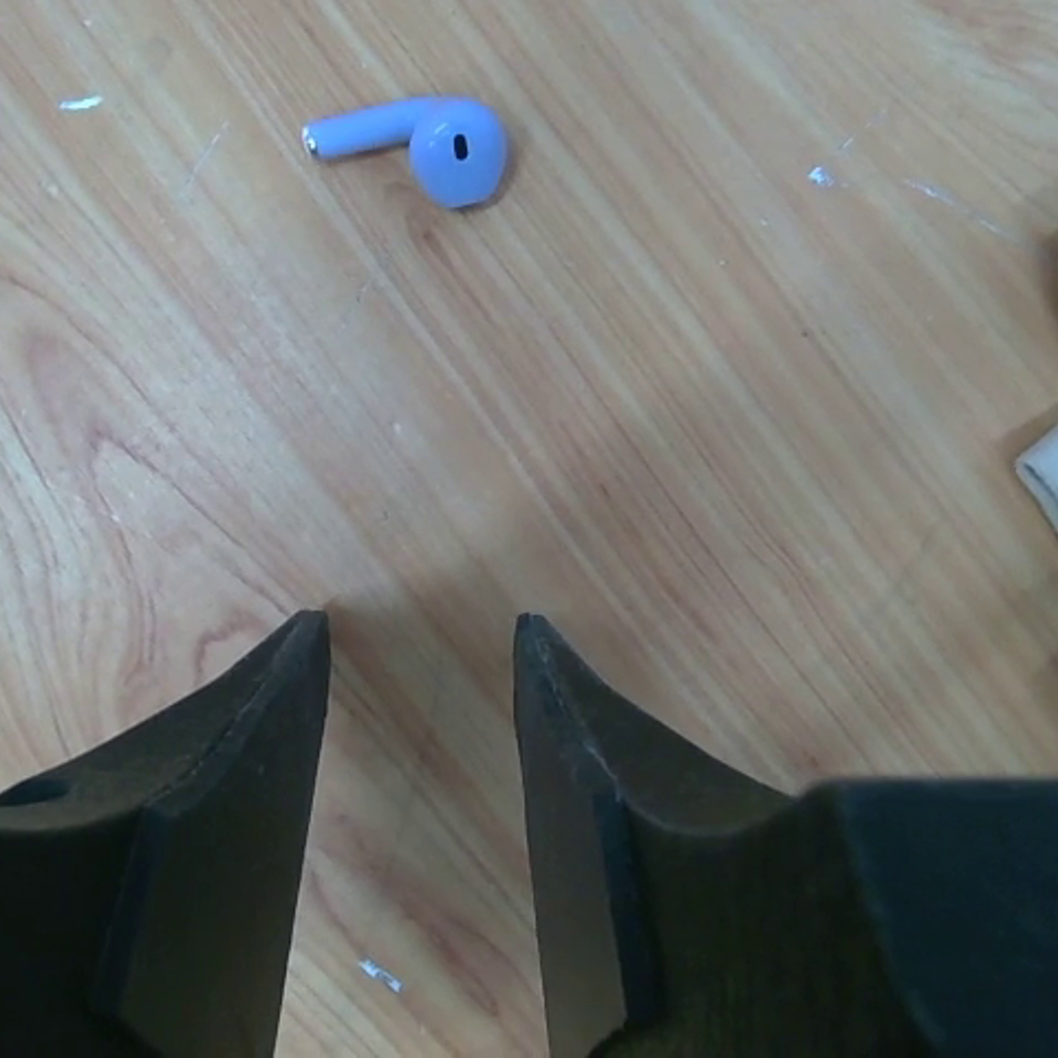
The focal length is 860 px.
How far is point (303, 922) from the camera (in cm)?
16.0
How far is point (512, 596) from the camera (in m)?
0.15
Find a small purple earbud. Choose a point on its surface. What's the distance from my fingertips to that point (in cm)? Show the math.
Where the fingertips would meet: pixel (419, 636), depth ≈ 14.9 cm
Small purple earbud: pixel (455, 137), depth ≈ 13.7 cm
Ahead = object depth - fingertip depth = 13.7 - 14.9 = -1.2 cm
Right of the fingertips ≈ 0.6 cm
Down from the fingertips ≈ -8.1 cm
Total distance = √(ahead² + right² + down²) = √((-1.2)² + 0.6² + (-8.1)²) = 8.2 cm
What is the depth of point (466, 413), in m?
0.15
